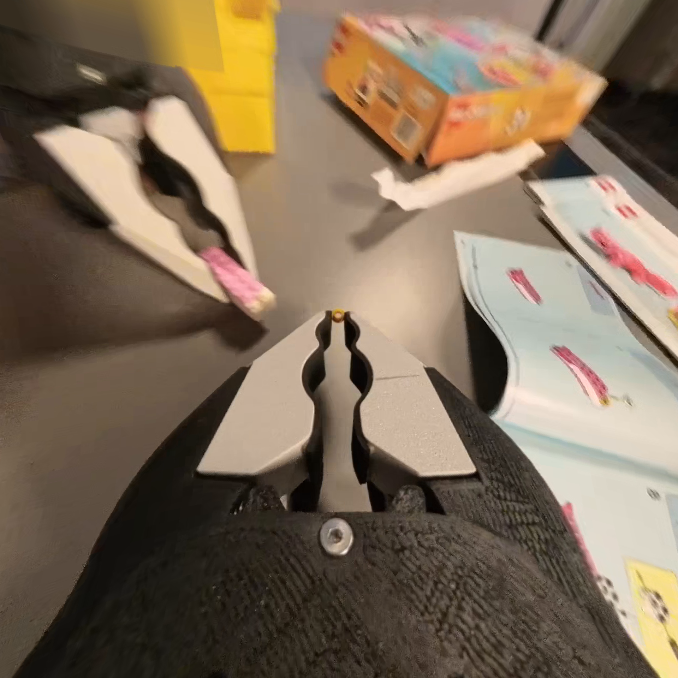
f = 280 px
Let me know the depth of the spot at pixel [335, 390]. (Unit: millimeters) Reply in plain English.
The estimated depth of the spot at pixel [335, 390] from the camera is 171 millimeters.
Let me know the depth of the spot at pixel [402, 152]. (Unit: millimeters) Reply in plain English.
The estimated depth of the spot at pixel [402, 152] from the camera is 290 millimeters.
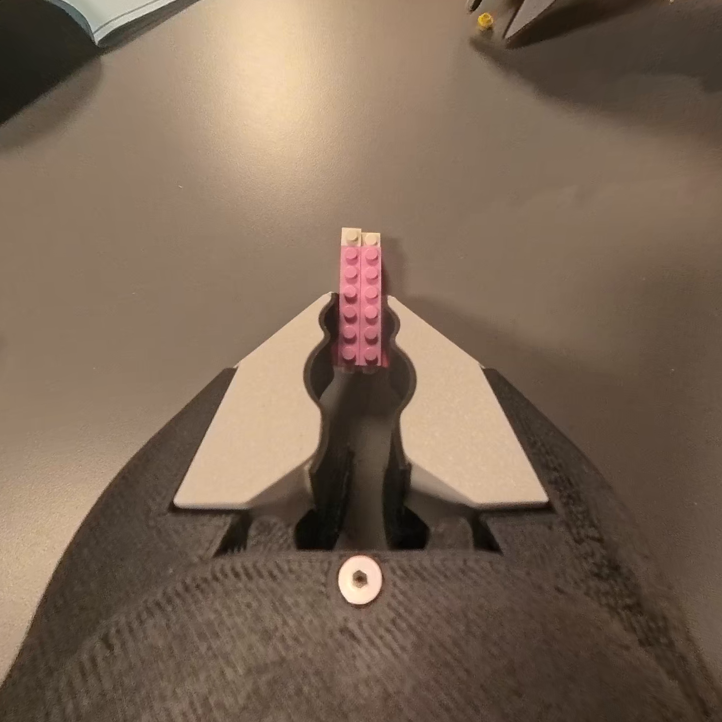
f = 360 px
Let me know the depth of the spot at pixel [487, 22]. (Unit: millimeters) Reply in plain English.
The estimated depth of the spot at pixel [487, 22] from the camera is 176 millimeters.
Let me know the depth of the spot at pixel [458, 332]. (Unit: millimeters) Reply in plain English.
The estimated depth of the spot at pixel [458, 332] from the camera is 152 millimeters.
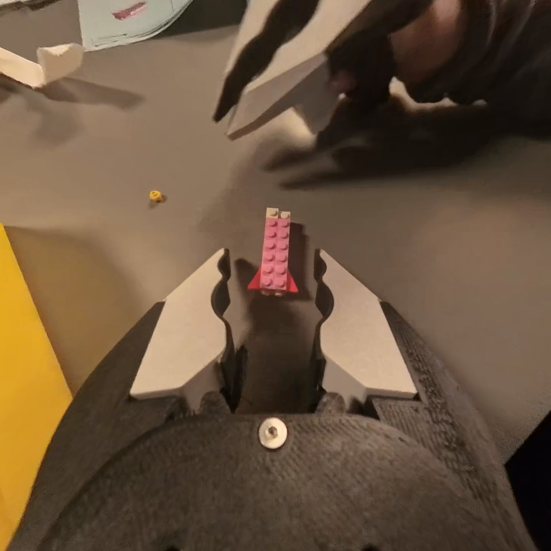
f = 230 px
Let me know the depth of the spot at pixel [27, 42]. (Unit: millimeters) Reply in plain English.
The estimated depth of the spot at pixel [27, 42] from the camera is 234 millimeters.
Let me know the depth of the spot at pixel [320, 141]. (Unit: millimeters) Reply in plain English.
The estimated depth of the spot at pixel [320, 141] from the camera is 194 millimeters.
